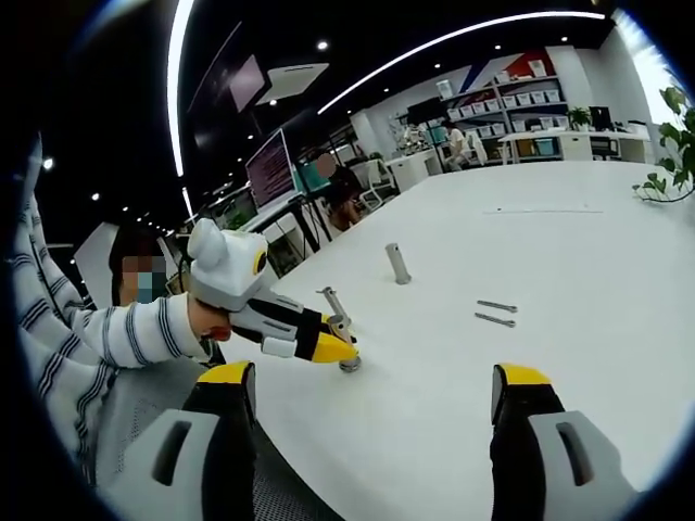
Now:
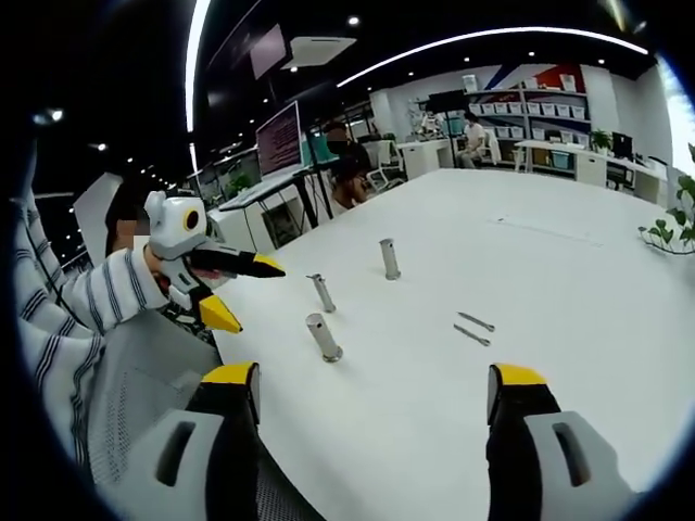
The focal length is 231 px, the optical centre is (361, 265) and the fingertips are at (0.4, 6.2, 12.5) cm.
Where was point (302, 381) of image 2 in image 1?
[321, 395]
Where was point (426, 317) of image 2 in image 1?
[443, 312]
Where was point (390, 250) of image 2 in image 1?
[397, 254]
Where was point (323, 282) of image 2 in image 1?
[334, 294]
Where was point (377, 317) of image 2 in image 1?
[393, 321]
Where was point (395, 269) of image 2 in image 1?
[405, 273]
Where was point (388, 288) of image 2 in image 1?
[399, 292]
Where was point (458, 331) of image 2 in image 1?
[480, 318]
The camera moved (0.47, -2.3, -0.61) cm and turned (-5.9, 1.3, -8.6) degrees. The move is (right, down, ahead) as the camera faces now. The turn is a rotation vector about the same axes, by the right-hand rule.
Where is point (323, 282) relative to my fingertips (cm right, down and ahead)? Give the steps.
Same point in image 1: (334, 294)
Lens distortion: small
With the camera's turn undone = (334, 294) rotated by (5.9, -1.3, 8.6) degrees = (327, 265)
Parallax in y = 265 - 282 = -17 px
Pixels from centre = 265 - 265 = 0 px
Depth = (focal length * move down - pixels from centre * move ahead) / parallax = (231 * (-2.3) - 0 * (-0.61)) / (-17) = (-531.3 - 0) / (-17) = -531.3 / (-17) = 31.3 cm
Right of the camera ~ -5.3 cm
Down from the camera ~ 2.3 cm
Offset = (right, down, depth) - fingertips = (-5.3, 2.3, 31.3) - (0.4, 6.2, 12.5) = (-5.7, -3.9, 18.8) cm
Is that point where the fingertips would close? no
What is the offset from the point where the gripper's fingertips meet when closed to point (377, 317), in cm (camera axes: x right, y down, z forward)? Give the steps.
Same point in image 1: (393, 321)
Lens distortion: small
With the camera's turn undone = (393, 321) rotated by (5.9, -1.3, 8.6) degrees = (380, 300)
Parallax in y = 300 - 317 = -17 px
Pixels from centre = 300 - 265 = 35 px
Depth = (focal length * move down - pixels from centre * move ahead) / parallax = (231 * (-2.3) - 35 * (-0.61)) / (-17) = (-531.3 - (-21.35)) / (-17) = -509.95 / (-17) = 30.0 cm
Right of the camera = (x - centre x) * depth / focal length = (377 - 361) * 30.0 / 231 = 2.1 cm
Down from the camera = (y - centre y) * depth / focal length = (317 - 265) * 30.0 / 231 = 6.8 cm
Offset = (right, down, depth) - fingertips = (2.1, 6.8, 30.0) - (0.4, 6.2, 12.5) = (1.7, 0.6, 17.5) cm
Is that point where the fingertips would close? no
